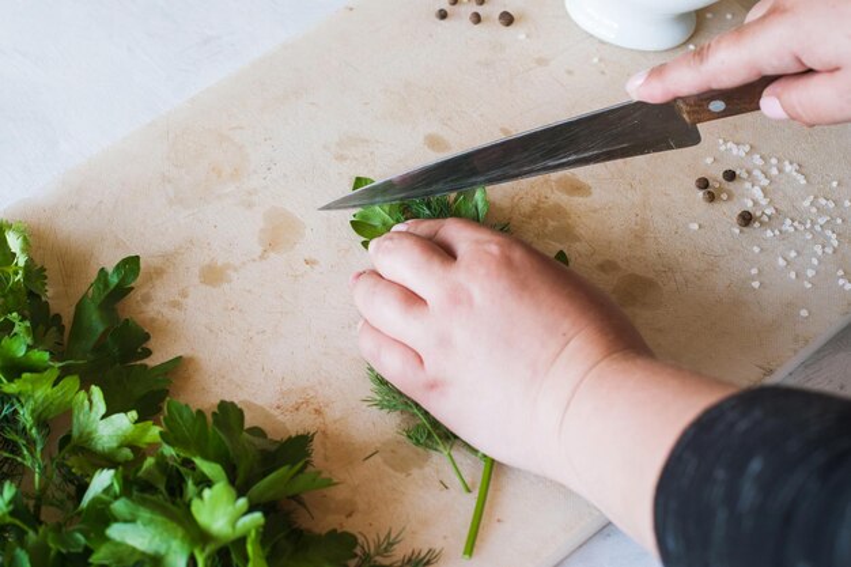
From the image, estimate how long the bunch of parsley seen at [379, 384] really is. [inches] Answer in a sentence.
The physical length of the bunch of parsley seen at [379, 384] comes to roughly 7 inches.
